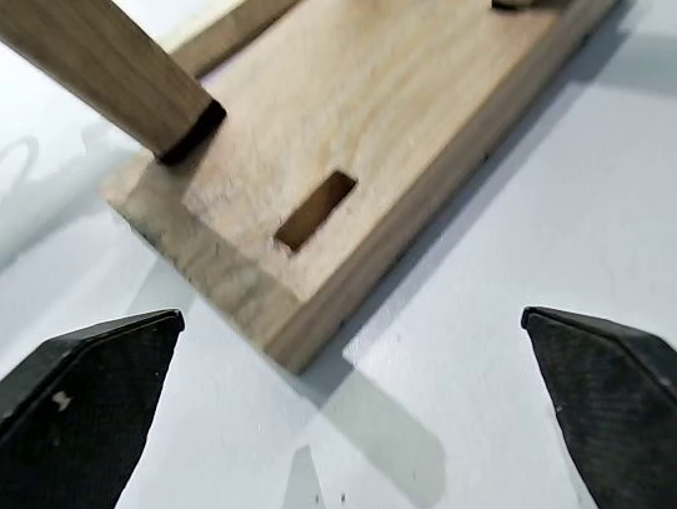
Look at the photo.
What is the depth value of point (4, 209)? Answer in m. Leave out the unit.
0.270
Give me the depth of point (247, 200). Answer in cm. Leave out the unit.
15.2
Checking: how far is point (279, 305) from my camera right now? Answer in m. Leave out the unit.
0.122
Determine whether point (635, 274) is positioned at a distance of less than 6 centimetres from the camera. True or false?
False.
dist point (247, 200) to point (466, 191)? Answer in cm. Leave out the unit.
8.7
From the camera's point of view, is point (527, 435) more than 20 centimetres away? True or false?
False.
